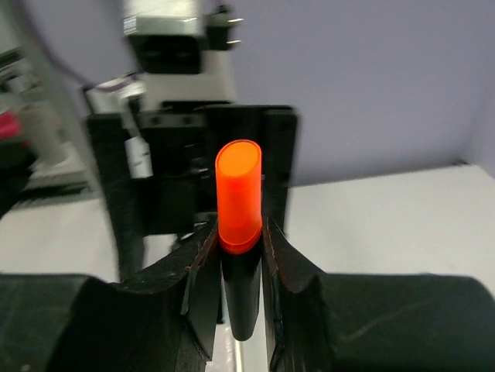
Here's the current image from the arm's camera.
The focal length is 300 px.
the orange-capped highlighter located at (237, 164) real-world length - 0.043 metres
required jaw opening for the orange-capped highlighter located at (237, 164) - 0.015 metres
